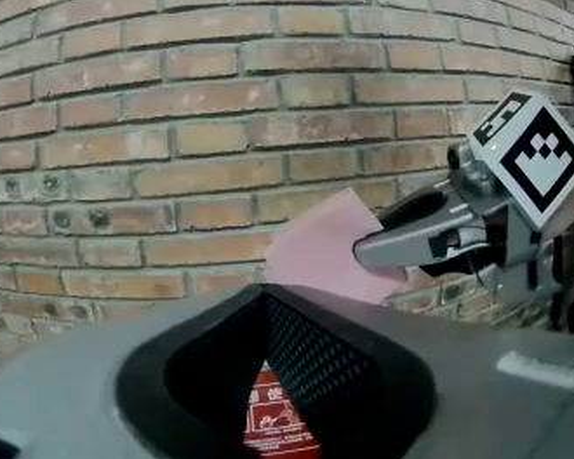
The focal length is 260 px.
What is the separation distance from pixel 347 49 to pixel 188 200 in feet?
1.157

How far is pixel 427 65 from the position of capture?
0.382 m

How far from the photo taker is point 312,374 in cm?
8.7

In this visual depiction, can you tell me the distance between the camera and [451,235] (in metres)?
0.196

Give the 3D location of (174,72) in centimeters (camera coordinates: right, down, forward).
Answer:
(-16.7, -23.0, 31.9)

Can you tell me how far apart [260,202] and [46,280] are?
432 millimetres

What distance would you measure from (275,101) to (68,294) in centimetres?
50.8

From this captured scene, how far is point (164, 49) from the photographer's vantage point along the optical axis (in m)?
0.307

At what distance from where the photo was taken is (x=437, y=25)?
362 millimetres

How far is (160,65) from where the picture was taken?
312 millimetres

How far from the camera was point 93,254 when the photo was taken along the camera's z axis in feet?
1.267

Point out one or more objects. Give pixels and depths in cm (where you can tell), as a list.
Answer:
- cloth (317, 247): 24.3 cm
- box (284, 430)

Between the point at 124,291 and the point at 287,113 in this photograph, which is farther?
the point at 124,291

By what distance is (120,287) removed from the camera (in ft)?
1.355

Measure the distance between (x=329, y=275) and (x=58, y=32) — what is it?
21.50 inches

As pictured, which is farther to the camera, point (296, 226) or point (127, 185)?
point (127, 185)

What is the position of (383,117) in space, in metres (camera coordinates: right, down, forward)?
(0.164, -0.178, 0.397)

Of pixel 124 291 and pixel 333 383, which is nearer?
pixel 333 383
